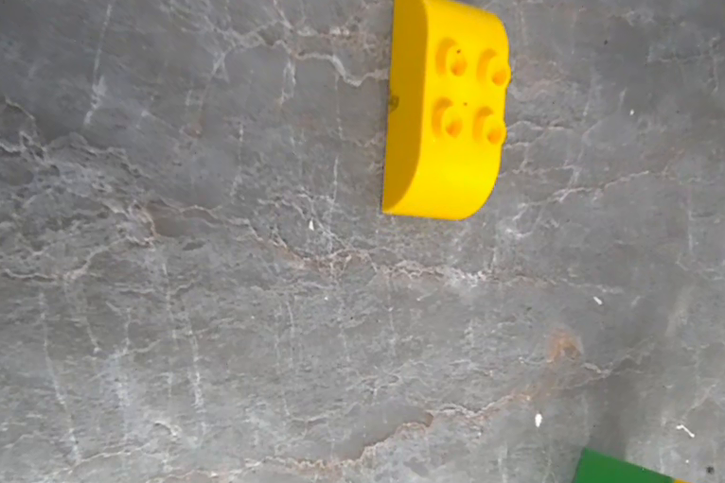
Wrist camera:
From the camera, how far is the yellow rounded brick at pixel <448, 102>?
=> 18.5 centimetres.
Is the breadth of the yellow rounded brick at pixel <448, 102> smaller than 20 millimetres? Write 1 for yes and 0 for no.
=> 0
